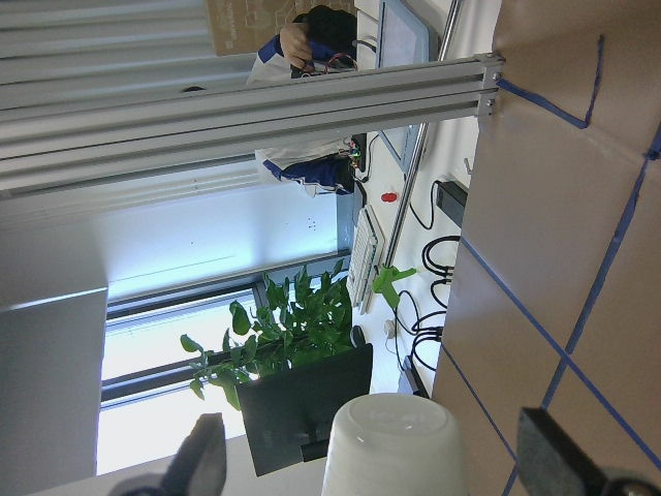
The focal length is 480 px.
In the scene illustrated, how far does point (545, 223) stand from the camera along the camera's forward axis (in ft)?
1.74

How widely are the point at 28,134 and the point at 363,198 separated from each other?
100.8 cm

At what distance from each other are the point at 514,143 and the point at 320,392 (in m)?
0.78

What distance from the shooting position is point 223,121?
475 mm

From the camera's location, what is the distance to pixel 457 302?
30.48 inches

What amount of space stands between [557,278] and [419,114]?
0.779 ft

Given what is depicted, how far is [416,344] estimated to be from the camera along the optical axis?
3.313ft

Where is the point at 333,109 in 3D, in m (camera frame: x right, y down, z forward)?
(0.000, -0.146, 0.503)

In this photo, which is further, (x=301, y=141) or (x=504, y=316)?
(x=504, y=316)

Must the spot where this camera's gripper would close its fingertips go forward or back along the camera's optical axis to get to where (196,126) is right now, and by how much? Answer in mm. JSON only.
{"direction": "forward", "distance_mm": 310}

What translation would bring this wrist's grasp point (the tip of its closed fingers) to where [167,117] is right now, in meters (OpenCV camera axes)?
(-0.170, -0.183, 0.301)

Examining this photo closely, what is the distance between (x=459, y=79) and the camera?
0.53 m

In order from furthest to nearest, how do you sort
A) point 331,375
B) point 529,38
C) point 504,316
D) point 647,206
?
point 331,375, point 504,316, point 529,38, point 647,206

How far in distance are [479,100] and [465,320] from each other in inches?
13.98

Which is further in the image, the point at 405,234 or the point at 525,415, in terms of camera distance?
the point at 405,234

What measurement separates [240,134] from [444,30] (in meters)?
0.42

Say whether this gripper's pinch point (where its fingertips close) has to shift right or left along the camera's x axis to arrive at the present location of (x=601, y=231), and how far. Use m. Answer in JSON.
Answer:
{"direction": "right", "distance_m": 0.244}

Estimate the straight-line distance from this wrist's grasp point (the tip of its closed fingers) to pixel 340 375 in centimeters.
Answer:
98.9

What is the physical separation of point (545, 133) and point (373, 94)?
0.605 ft

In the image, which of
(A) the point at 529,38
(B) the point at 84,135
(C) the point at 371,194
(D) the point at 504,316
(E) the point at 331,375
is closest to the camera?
(B) the point at 84,135

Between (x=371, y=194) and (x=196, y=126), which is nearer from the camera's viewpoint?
(x=196, y=126)

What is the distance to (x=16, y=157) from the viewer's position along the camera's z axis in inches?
17.24

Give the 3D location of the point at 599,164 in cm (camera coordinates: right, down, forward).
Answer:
(24.5, -7.7, 44.1)

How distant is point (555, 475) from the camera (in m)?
0.12

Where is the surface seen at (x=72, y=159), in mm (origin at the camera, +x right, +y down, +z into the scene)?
(-245, -83, 453)

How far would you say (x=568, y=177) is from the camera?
0.48 m

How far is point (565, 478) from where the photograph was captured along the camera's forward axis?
0.374ft
